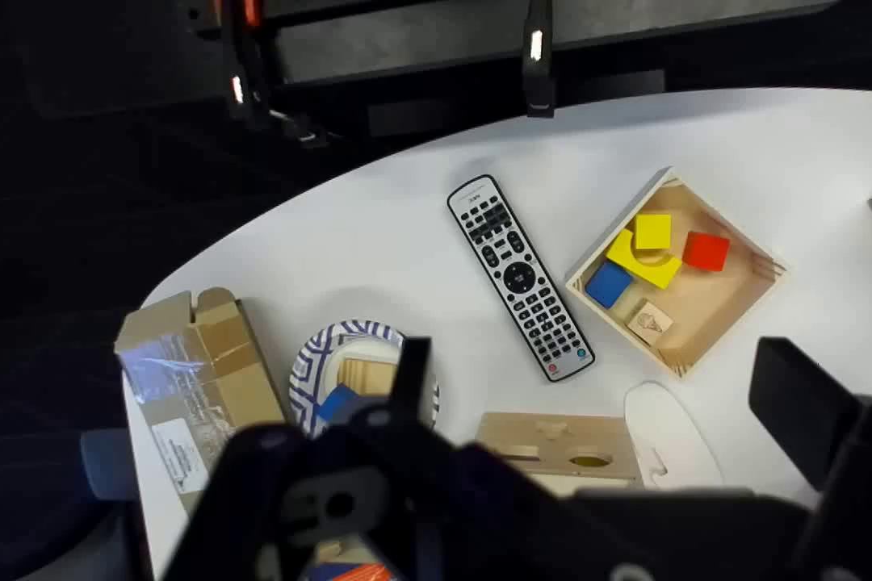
Query: If you kept only the pixel columns with index below width / 2, would the box @ column 186, row 345 still be visible?
Result: Yes.
Query: To get the box @ column 186, row 345 more centred, should the arm rotate the camera a bit left?
Result: Yes.
